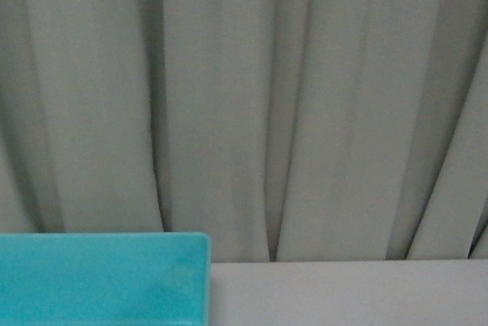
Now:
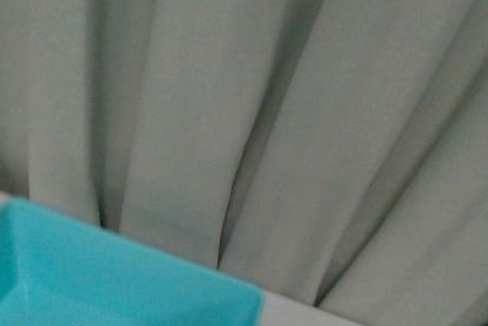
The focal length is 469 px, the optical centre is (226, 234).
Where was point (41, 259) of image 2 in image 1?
[0, 290]
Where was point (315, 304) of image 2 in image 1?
[272, 259]
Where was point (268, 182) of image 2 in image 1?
[182, 151]
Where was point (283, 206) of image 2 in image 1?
[204, 169]
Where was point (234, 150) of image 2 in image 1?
[142, 131]
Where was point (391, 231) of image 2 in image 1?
[301, 155]
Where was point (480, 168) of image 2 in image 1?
[343, 65]
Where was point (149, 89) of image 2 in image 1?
[49, 102]
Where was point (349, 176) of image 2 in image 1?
[245, 117]
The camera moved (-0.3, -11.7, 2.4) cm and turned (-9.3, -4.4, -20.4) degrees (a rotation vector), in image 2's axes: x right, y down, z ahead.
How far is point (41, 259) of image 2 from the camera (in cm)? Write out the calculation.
Same point in image 1: (0, 290)
Lens distortion: small
With the camera's turn undone = (0, 290) rotated by (9.3, 4.4, 20.4) degrees = (49, 141)
Shift in y = 141 - 259 = -118 px
Pixels from centre = 141 - 234 = -93 px
Depth = (focal length * move down - pixels from centre * move ahead) / shift = (469 * (-11.7) - (-93) * 2.4) / (-118) = (-5487.3 - (-223.2)) / (-118) = -5264.1 / (-118) = 44.6 cm
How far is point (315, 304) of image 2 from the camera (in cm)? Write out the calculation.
Same point in image 1: (272, 259)
Lens distortion: small
With the camera's turn undone = (272, 259) rotated by (9.3, 4.4, 20.4) degrees = (310, 205)
Shift in y = 205 - 304 = -99 px
Pixels from centre = 205 - 234 = -29 px
Depth = (focal length * move down - pixels from centre * move ahead) / shift = (469 * (-11.7) - (-29) * 2.4) / (-99) = (-5487.3 - (-69.6)) / (-99) = -5417.7 / (-99) = 54.7 cm
